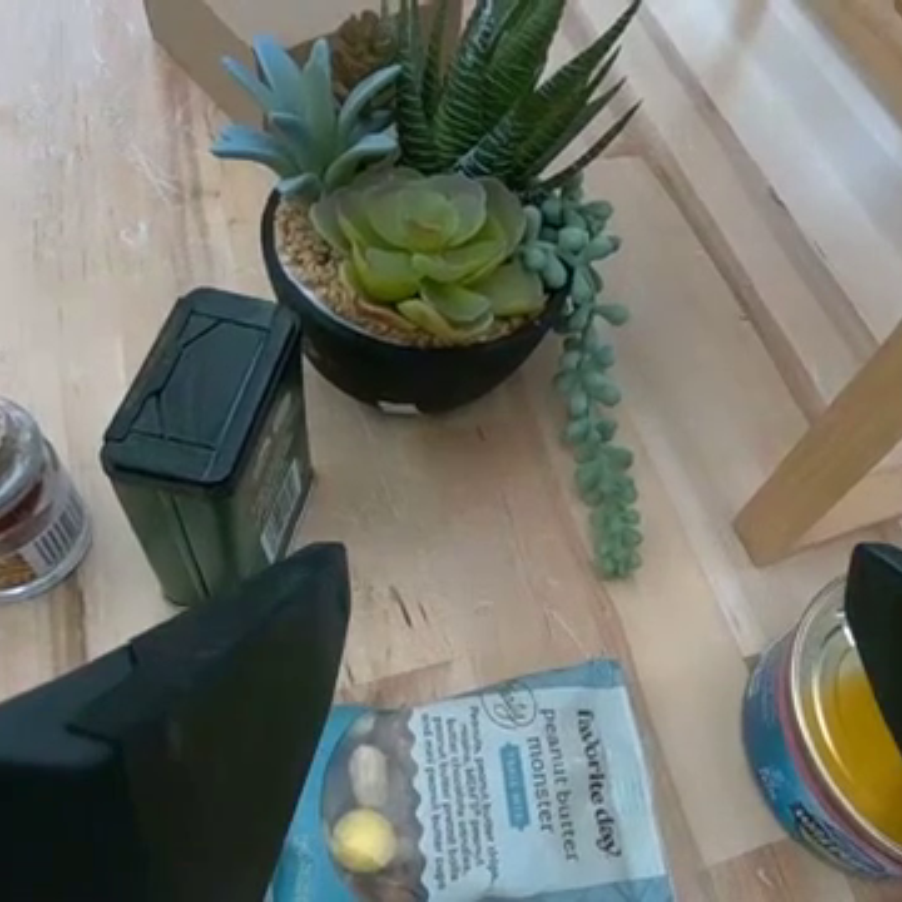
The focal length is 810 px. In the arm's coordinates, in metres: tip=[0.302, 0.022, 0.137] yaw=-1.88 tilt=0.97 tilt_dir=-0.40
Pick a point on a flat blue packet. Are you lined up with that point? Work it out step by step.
Flat blue packet: pixel (482, 803)
Where the gripper would land if lowered vertically: (502, 794)
Offset right in the image ~ -0.004 m
Offset up in the image ~ -0.002 m
Image right, in the arm's axes = (cos(yaw), sin(yaw)) = (cos(-1.88), sin(-1.88)) = (-0.304, -0.953)
Image up, in the arm's axes = (-sin(yaw), cos(yaw)) = (0.953, -0.304)
Move = offset right * image right + offset up * image up = -0.004 * (-0.304, -0.953) + (-0.002) * (0.953, -0.304) = (-0.001, 0.004) m
Goal = tip + move = (0.302, 0.022) + (-0.001, 0.004) = (0.301, 0.026) m
Distance to move = sqrt((-0.001)**2 + 0.004**2) = 0.004 m
Lined up (within 0.02 m)? 0.004 < 0.02, so yes
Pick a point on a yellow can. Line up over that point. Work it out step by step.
Yellow can: pixel (850, 750)
Where the gripper would land if lowered vertically: (502, 794)
Offset right in the image ~ 0.094 m
Offset up in the image ~ 0.011 m
Image right, in the arm's axes = (cos(yaw), sin(yaw)) = (cos(-1.88), sin(-1.88)) = (-0.304, -0.953)
Image up, in the arm's axes = (-sin(yaw), cos(yaw)) = (0.953, -0.304)
Move = offset right * image right + offset up * image up = 0.094 * (-0.304, -0.953) + 0.011 * (0.953, -0.304) = (-0.018, -0.093) m
Goal = tip + move = (0.302, 0.022) + (-0.018, -0.093) = (0.284, -0.071) m
Distance to move = sqrt((-0.018)**2 + (-0.093)**2) = 0.095 m
Lined up before moving (within 0.02 m)? 0.095 >= 0.02, so no
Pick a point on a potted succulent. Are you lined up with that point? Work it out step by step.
Potted succulent: pixel (422, 214)
Where the gripper would land if lowered vertically: (502, 794)
Offset right in the image ~ -0.034 m
Offset up in the image ~ 0.150 m
Image right, in the arm's axes = (cos(yaw), sin(yaw)) = (cos(-1.88), sin(-1.88)) = (-0.304, -0.953)
Image up, in the arm's axes = (-sin(yaw), cos(yaw)) = (0.953, -0.304)
Move = offset right * image right + offset up * image up = -0.034 * (-0.304, -0.953) + 0.150 * (0.953, -0.304) = (0.153, -0.013) m
Goal = tip + move = (0.302, 0.022) + (0.153, -0.013) = (0.455, 0.009) m
Distance to move = sqrt(0.153**2 + (-0.013)**2) = 0.154 m
Lined up (within 0.02 m)? 0.154 >= 0.02, so no
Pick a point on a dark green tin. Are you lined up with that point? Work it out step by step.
Dark green tin: pixel (209, 439)
Where the gripper would land if lowered vertically: (502, 794)
Offset right in the image ~ -0.076 m
Offset up in the image ~ 0.062 m
Image right, in the arm's axes = (cos(yaw), sin(yaw)) = (cos(-1.88), sin(-1.88)) = (-0.304, -0.953)
Image up, in the arm's axes = (-sin(yaw), cos(yaw)) = (0.953, -0.304)
Move = offset right * image right + offset up * image up = -0.076 * (-0.304, -0.953) + 0.062 * (0.953, -0.304) = (0.082, 0.054) m
Goal = tip + move = (0.302, 0.022) + (0.082, 0.054) = (0.384, 0.076) m
Distance to move = sqrt(0.082**2 + 0.054**2) = 0.098 m
Lined up (within 0.02 m)? 0.098 >= 0.02, so no
